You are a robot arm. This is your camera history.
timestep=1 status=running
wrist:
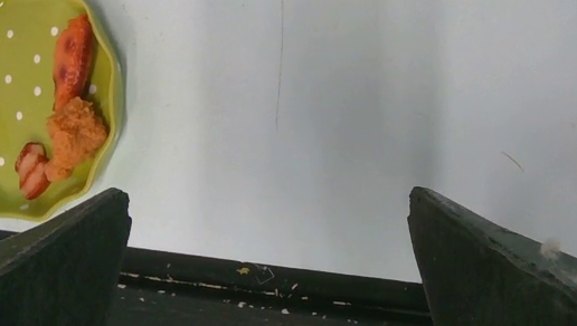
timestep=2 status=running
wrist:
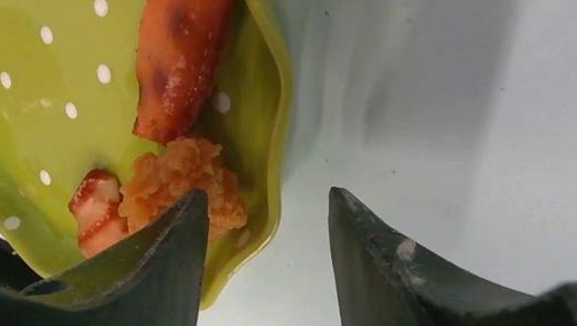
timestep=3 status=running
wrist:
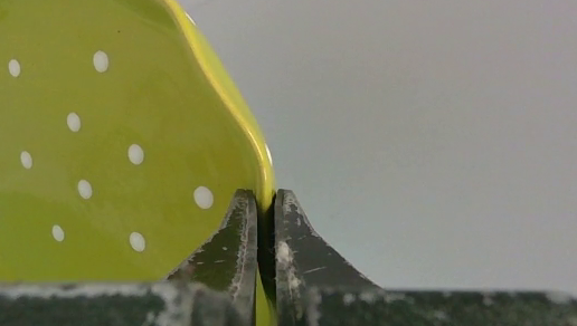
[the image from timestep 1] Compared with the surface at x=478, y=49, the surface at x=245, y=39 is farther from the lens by 4.5 cm.
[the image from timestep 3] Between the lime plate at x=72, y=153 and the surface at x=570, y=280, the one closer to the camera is the lime plate at x=72, y=153.
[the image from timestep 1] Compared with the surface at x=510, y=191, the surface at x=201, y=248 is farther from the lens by 6.7 cm.
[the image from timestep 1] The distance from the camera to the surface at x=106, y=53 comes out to 34.1 cm.
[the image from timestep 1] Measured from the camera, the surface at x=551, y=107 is 27.8 cm away.
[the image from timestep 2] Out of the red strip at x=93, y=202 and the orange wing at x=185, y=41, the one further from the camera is the red strip.
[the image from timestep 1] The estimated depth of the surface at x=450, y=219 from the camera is 11.9 cm.
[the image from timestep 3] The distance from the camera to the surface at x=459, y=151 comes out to 30.3 cm.
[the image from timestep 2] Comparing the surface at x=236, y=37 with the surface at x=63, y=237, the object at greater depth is the surface at x=63, y=237.
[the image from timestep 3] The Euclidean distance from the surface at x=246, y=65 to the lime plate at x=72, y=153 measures 18.5 cm.
